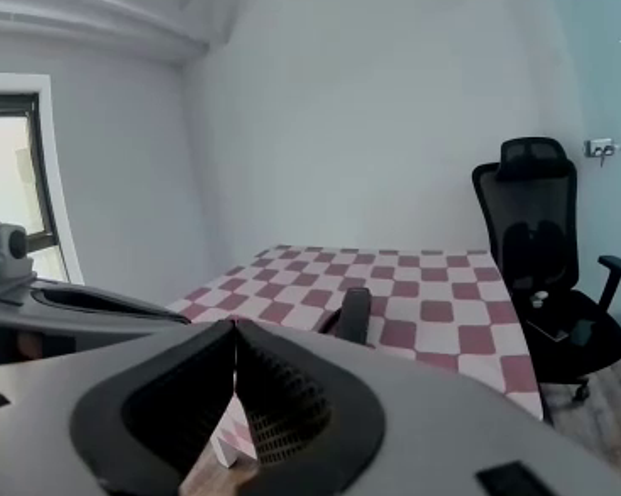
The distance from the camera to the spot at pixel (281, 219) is 1652 mm.
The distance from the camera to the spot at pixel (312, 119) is 1352 mm.
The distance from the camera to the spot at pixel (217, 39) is 1288 mm.
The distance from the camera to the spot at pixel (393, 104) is 1202 mm.
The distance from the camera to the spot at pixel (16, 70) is 480 mm.
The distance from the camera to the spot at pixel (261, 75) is 1330 mm.
